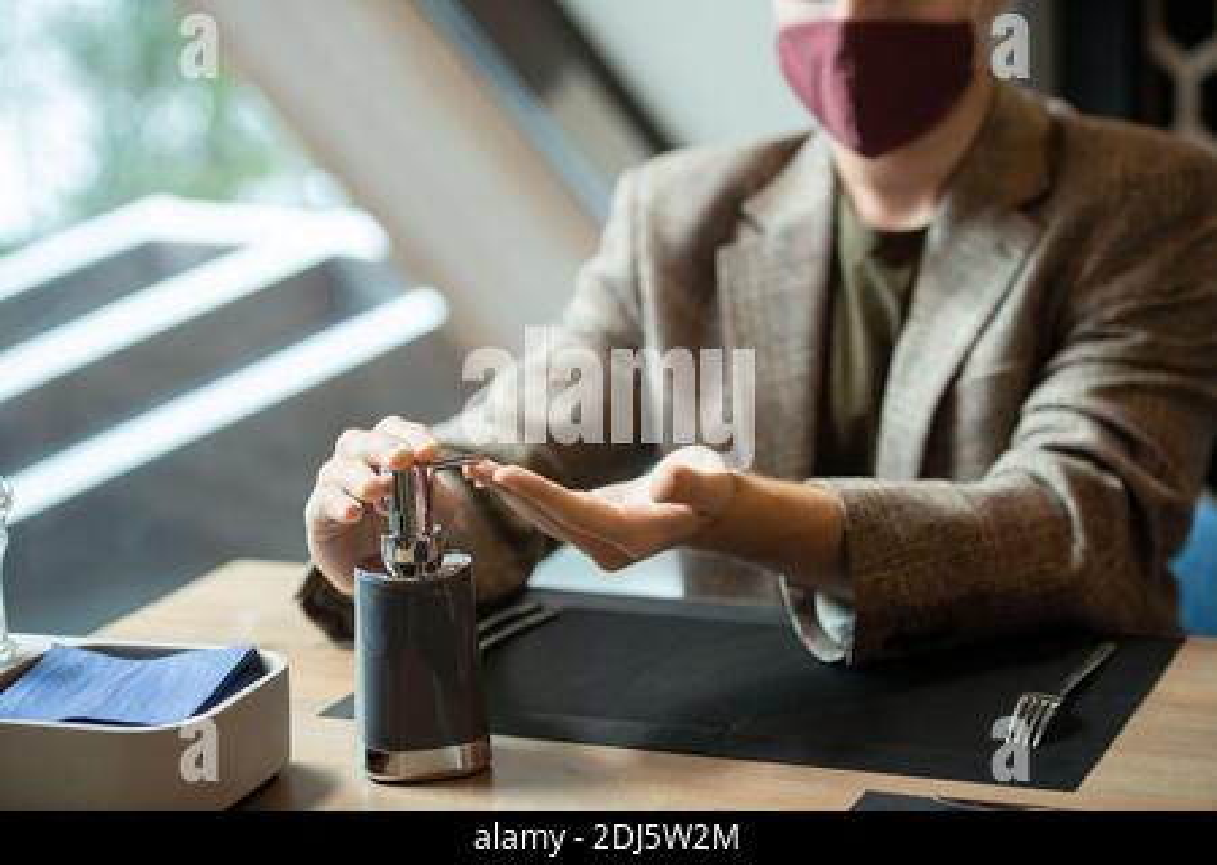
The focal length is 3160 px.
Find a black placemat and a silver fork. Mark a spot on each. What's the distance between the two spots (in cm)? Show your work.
Black placemat: pixel (796, 690), depth ≈ 195.6 cm
Silver fork: pixel (1050, 704), depth ≈ 189.8 cm
Difference across the image ≈ 14.9 cm
Depth difference = 195.6 - 189.8 = 5.8 cm
Total distance = √(difference across the image² + depth difference²) = √(14.9² + 5.8²) = 16.0 cm
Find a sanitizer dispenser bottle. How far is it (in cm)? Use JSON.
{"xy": [417, 647], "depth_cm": 179.3}
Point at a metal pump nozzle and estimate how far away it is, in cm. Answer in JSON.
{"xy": [415, 520], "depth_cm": 180.3}
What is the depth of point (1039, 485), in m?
2.165
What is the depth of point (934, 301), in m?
2.342
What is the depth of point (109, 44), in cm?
252.0
